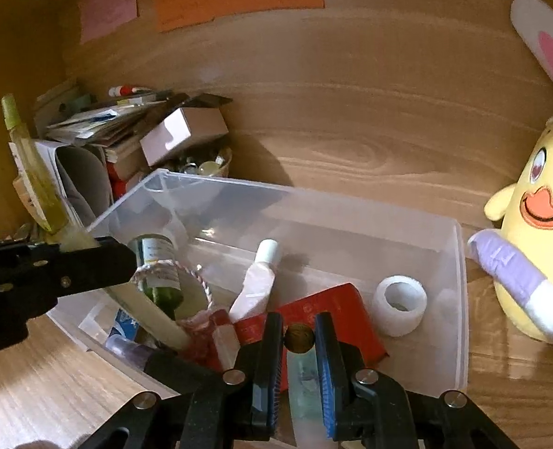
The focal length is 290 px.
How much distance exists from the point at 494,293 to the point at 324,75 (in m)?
0.256

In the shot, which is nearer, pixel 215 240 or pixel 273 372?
pixel 273 372

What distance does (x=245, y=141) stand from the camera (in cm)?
32.9

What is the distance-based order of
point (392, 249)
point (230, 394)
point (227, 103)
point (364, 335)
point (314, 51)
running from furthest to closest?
point (227, 103) → point (314, 51) → point (392, 249) → point (364, 335) → point (230, 394)

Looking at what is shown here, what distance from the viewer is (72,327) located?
0.403ft

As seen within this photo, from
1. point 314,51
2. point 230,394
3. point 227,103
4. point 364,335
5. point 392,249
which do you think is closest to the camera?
point 230,394

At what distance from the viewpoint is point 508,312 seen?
0.501 ft

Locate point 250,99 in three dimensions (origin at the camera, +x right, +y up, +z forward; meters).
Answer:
(-0.030, 0.138, 0.295)

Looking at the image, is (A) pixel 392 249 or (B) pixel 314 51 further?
(B) pixel 314 51

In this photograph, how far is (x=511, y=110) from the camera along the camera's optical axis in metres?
0.181

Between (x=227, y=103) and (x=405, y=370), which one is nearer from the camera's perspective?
(x=405, y=370)

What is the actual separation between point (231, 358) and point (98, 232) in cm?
14.2

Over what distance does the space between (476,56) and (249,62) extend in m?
0.221

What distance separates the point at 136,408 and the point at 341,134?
0.280 meters

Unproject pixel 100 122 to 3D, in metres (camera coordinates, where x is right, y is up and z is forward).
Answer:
(-0.179, 0.107, 0.242)

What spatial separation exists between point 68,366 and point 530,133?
465mm

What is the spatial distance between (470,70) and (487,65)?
1.9 centimetres

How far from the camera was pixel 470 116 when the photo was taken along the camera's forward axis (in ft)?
0.681

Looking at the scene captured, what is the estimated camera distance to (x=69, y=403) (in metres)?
0.150

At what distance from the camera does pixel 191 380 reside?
0.134 metres

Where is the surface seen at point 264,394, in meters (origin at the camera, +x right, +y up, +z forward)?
(-0.004, -0.047, 0.070)

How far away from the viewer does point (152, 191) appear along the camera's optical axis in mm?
247

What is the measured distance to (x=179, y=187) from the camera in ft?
0.824
